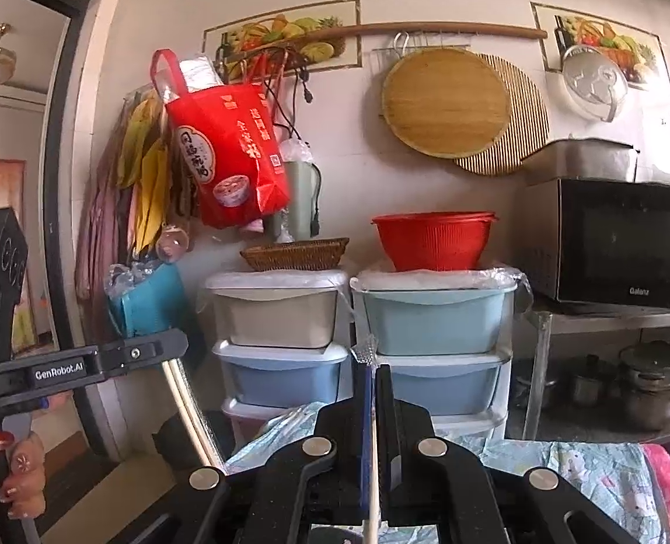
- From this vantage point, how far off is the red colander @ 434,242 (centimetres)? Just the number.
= 71.0
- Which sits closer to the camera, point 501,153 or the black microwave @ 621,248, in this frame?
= black microwave @ 621,248
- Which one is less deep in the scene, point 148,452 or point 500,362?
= point 500,362
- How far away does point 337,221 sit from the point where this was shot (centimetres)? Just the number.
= 106.8
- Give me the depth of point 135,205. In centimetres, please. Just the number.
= 107.2
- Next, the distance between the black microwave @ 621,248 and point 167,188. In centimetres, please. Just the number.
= 129.8
